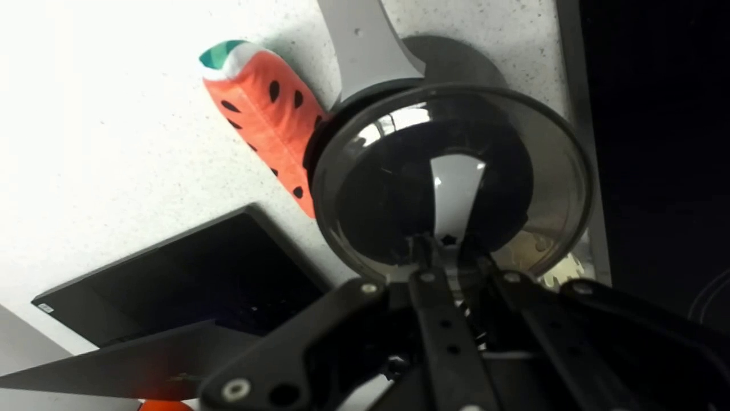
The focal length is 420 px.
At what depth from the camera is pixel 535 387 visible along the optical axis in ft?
0.281

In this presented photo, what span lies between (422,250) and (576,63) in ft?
0.520

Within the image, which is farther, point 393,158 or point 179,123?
point 179,123

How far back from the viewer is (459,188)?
0.163 metres

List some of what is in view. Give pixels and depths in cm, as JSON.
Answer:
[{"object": "cooktop", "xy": [656, 142], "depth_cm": 25.4}, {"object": "desk", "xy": [131, 148], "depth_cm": 33.1}, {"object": "pot lid", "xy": [387, 188], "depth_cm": 16.9}, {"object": "black rectangular panel", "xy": [177, 285], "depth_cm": 41.8}, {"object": "watermelon plush", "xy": [268, 120], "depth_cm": 22.8}]

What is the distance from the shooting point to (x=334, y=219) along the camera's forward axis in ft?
0.593

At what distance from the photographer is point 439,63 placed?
0.225 meters

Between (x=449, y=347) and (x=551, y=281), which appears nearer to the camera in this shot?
(x=449, y=347)

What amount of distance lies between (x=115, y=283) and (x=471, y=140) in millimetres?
422

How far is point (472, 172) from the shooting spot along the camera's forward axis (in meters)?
0.160

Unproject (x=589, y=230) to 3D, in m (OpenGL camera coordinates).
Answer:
(0.164, -0.018, -0.306)

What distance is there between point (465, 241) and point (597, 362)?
3.02 inches

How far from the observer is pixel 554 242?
7.15 inches

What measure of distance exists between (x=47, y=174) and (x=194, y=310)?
185 millimetres

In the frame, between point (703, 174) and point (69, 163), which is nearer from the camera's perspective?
point (703, 174)

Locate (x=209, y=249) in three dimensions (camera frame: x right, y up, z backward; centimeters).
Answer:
(-14.0, -3.9, -37.3)

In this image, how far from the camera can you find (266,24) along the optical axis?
0.250 m

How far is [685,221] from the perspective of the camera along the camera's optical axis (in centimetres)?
28.7
